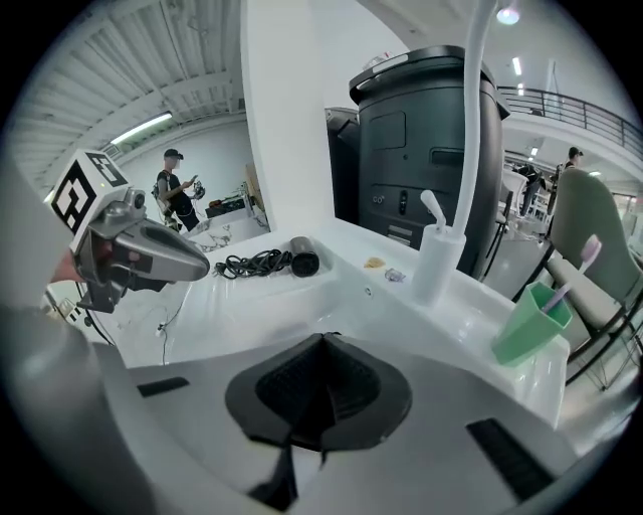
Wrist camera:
Comparing how far point 393,175 and point 406,289 are from the camera, the nearer is point 406,289.
Seen from the camera, point 259,352 lies at a depth of 29.1 cm.
Out of point 250,187 and point 222,255, closest to the camera is point 222,255.
The camera sees point 390,192 at a depth of 51.7 cm.
The segment joining point 259,352 and point 393,175 has a length of 66.6 cm.
The segment joining point 250,187 and point 406,289 has a length of 170.0 cm.
The camera is separated from point 242,187 by 174.4 cm.
